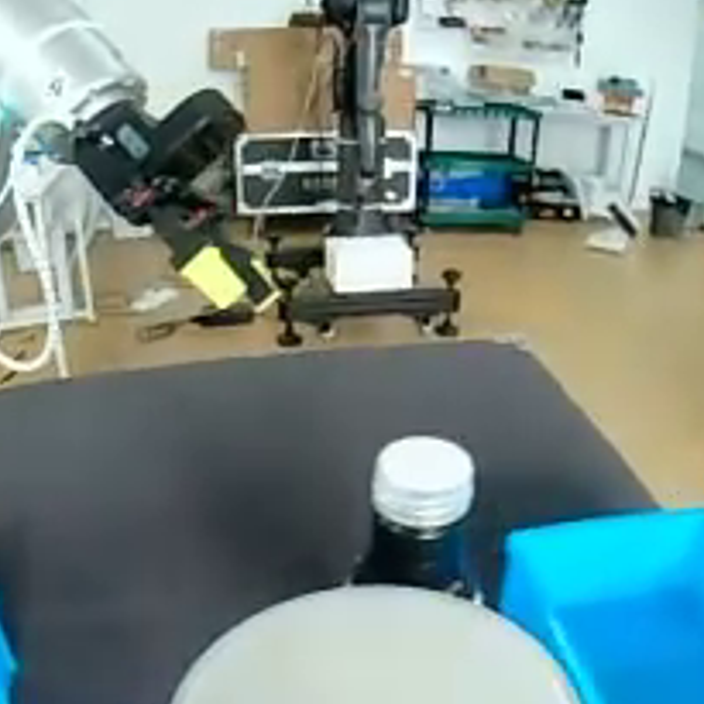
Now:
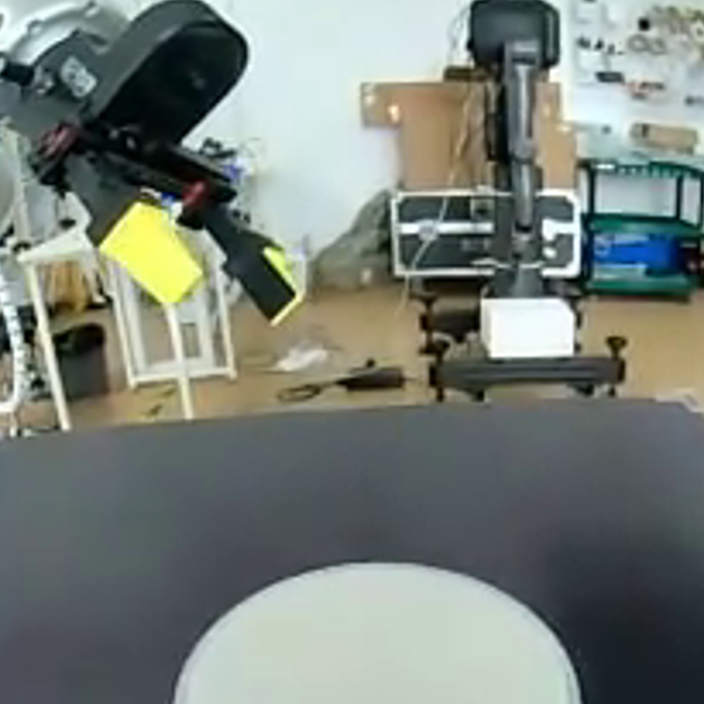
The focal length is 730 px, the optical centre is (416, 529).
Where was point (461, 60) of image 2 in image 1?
[311, 10]
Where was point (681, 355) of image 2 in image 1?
[513, 286]
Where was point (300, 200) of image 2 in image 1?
hidden
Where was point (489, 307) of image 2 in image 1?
[333, 245]
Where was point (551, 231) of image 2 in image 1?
[390, 171]
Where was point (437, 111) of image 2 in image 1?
[283, 57]
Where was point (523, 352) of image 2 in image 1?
[365, 285]
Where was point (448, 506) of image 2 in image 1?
[358, 425]
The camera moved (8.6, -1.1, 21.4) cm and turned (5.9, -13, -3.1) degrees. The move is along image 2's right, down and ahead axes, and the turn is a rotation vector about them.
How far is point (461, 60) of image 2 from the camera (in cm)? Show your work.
Same point in image 1: (311, 10)
Lens distortion: too large to triangulate
Depth ≈ 353.5 cm
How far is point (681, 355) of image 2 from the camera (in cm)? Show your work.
Same point in image 1: (513, 286)
Lens distortion: too large to triangulate
Depth ≈ 293.0 cm
